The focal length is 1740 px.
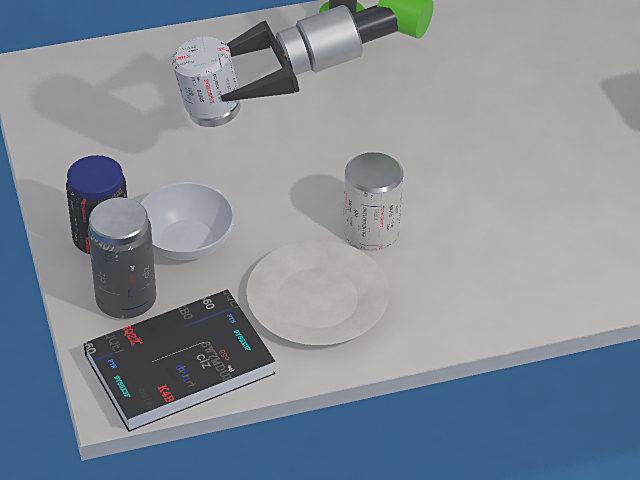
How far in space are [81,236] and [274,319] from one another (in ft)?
0.896

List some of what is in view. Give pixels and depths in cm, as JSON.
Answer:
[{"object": "book", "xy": [179, 359], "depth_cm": 207.8}, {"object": "jar", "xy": [122, 258], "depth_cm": 206.9}]

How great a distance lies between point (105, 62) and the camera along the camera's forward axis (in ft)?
8.181

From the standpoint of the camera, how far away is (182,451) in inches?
119.74

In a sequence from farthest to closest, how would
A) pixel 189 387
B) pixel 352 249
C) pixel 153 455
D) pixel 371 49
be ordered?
pixel 153 455, pixel 371 49, pixel 352 249, pixel 189 387

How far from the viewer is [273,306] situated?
7.092 ft

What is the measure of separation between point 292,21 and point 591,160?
503mm

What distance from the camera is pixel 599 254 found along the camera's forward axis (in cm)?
224.3

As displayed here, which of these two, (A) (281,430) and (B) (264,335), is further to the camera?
(A) (281,430)

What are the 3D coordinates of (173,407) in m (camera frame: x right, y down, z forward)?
(-0.172, 0.197, 2.044)

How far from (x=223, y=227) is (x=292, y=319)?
17.1cm

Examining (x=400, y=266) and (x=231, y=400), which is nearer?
(x=231, y=400)

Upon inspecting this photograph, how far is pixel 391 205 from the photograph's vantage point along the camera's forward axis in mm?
2190

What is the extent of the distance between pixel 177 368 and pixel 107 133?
455 millimetres

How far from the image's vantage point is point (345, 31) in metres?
2.178

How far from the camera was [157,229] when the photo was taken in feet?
7.378

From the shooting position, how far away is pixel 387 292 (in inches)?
85.40

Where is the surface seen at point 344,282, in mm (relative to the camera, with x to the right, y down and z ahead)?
(31, 54, 2196)
